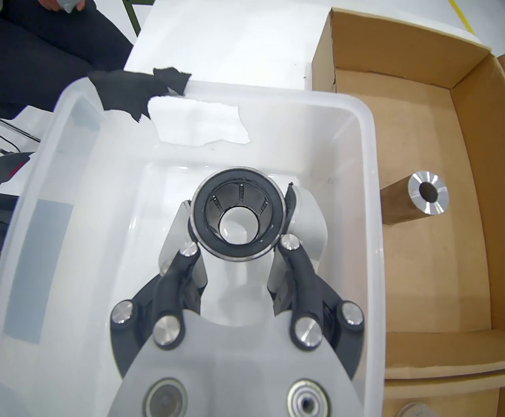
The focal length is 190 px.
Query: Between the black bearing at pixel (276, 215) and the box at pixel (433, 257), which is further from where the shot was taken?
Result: The box.
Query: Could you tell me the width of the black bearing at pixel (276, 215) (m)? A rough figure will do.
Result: 0.05 m.
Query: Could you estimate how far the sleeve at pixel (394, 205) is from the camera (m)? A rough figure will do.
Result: 0.16 m.
